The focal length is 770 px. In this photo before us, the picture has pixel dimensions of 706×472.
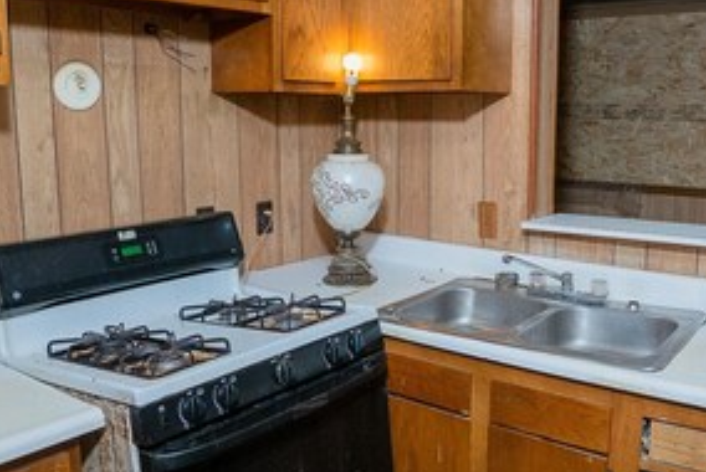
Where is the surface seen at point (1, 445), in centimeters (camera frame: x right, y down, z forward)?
(-61, 37, 141)

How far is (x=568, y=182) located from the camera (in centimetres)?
486

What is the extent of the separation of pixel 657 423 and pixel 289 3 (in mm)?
1532

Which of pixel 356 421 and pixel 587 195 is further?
pixel 587 195

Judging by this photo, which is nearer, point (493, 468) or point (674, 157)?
point (493, 468)

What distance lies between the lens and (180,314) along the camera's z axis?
216cm

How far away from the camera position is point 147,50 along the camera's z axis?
7.40 ft

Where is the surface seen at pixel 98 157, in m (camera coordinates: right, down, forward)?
(-0.68, -0.21, 2.16)

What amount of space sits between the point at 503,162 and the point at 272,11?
2.86ft

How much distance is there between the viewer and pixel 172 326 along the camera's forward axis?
2.07 meters

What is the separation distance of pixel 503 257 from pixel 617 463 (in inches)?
36.2

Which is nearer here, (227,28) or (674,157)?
(227,28)

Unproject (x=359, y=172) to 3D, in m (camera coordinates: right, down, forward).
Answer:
(0.03, -0.20, 2.44)

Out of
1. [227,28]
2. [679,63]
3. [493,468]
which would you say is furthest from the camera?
[679,63]

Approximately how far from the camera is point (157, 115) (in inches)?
90.4

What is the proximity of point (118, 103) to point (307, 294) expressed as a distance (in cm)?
77

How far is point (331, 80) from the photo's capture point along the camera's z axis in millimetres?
2431

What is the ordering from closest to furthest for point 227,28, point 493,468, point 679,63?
point 493,468
point 227,28
point 679,63

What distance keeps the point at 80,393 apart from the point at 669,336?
1408mm

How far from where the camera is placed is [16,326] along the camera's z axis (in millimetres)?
1882

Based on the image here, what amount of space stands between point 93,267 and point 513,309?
1206 mm

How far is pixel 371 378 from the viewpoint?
6.64ft

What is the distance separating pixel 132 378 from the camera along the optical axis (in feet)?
5.33
